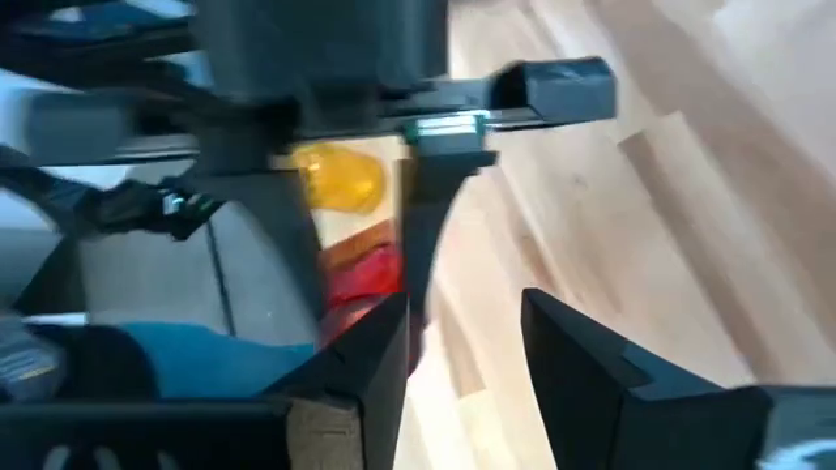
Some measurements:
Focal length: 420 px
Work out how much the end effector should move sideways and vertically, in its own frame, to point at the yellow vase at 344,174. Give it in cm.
Left 8.8 centimetres, down 3.0 centimetres.

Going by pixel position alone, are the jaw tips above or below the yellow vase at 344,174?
Below.

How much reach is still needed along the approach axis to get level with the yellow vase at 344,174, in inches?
Approx. 11.7 inches.

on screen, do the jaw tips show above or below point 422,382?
Above.

